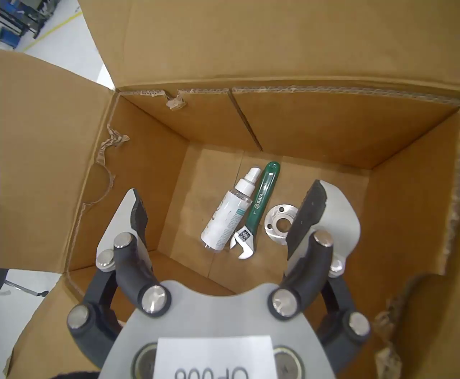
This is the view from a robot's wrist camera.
**Question:** To slide the cardboard box @ (345, 94) away from the centre of the photo, which side of it should you push on, left or right?
**Answer:** left

**Question:** Suppose the image is cut down the middle and the two halves trade places. Would the part of the cardboard box @ (345, 94) then sit in the left-hand half?
**Answer:** yes

